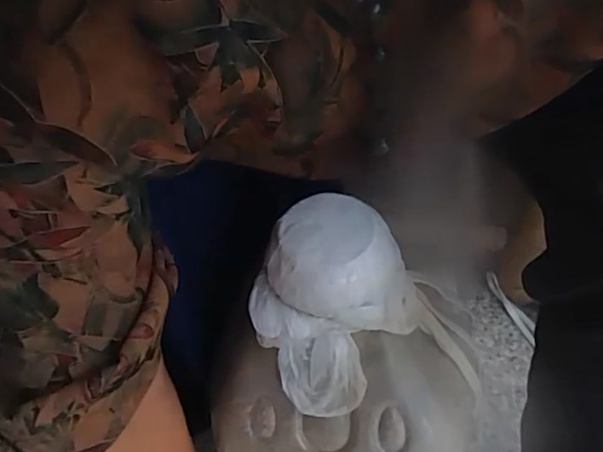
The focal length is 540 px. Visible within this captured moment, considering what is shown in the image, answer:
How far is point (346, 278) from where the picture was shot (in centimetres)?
27.7

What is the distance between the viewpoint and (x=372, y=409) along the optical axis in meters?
0.306

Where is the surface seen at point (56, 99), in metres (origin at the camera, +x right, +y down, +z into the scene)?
(-0.089, -0.047, 0.204)

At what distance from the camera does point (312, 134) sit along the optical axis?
292 millimetres

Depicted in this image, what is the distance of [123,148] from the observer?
239 millimetres

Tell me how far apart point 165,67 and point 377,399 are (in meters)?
0.210

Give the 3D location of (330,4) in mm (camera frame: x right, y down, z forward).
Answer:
(14, -99, 240)

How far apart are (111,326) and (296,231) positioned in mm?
104

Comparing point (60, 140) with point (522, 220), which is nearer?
point (60, 140)

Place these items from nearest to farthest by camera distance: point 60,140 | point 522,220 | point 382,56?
point 60,140
point 382,56
point 522,220

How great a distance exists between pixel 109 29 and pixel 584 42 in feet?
0.617

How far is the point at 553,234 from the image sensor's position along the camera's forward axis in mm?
368

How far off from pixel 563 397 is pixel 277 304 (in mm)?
226

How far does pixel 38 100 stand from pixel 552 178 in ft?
1.029

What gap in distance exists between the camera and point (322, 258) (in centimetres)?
28.0

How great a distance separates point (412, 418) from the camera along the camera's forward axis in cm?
31.2

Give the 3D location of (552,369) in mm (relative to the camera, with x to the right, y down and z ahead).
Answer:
(187, 106, 388)

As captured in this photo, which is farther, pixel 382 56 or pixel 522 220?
pixel 522 220

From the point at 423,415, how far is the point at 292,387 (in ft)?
0.264

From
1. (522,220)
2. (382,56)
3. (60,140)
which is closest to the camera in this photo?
(60,140)

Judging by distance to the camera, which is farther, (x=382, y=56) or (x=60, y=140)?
(x=382, y=56)

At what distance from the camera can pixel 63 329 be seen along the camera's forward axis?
0.839 ft

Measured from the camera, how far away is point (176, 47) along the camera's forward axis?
20.0 centimetres
